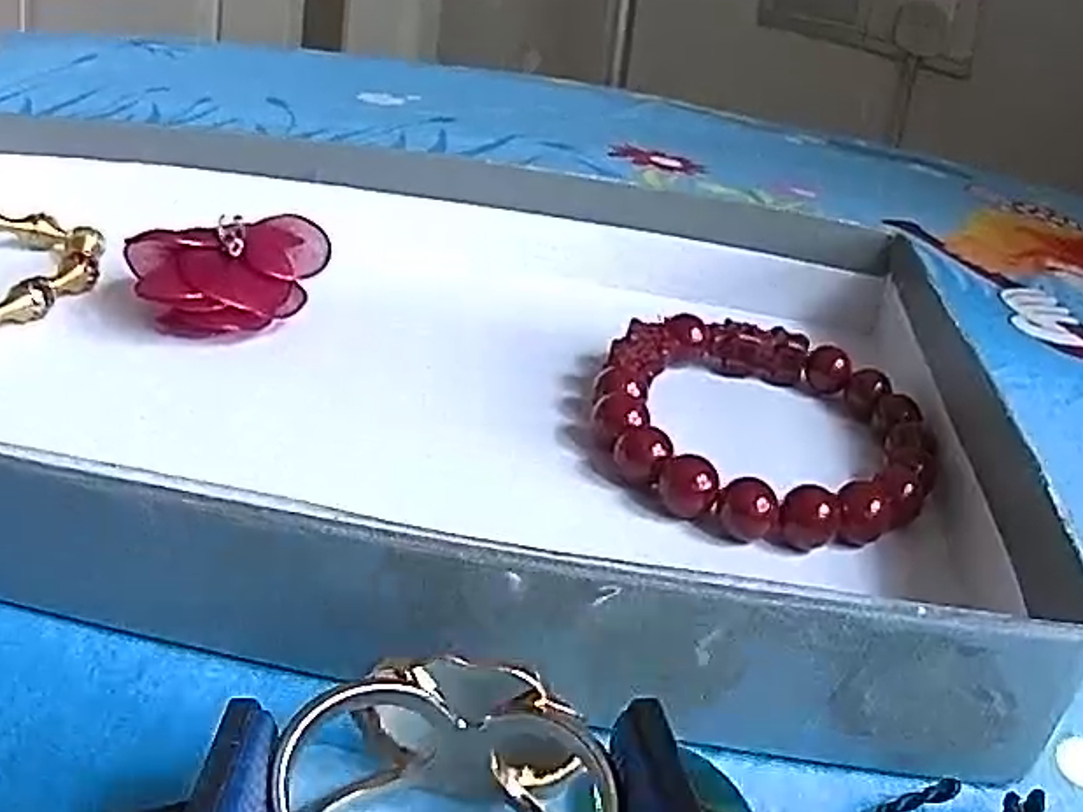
Prompt: Is the red flower brooch at x=235, y=274 more than 1cm wide, edge to edge?
(a) No (b) Yes
Response: (b)

Prompt: Give me a length estimate for the red flower brooch at x=235, y=274.
(a) 7cm (b) 4cm
Response: (b)

Prompt: Using depth, how far is the grey tray at x=121, y=519 from the red flower brooch at x=235, y=274?
(a) 3cm (b) 10cm (c) 5cm
Response: (b)

Prompt: Which of the grey tray at x=121, y=519 and the red flower brooch at x=235, y=274 is at the front, depth-wise?
(a) the red flower brooch (b) the grey tray
Response: (b)

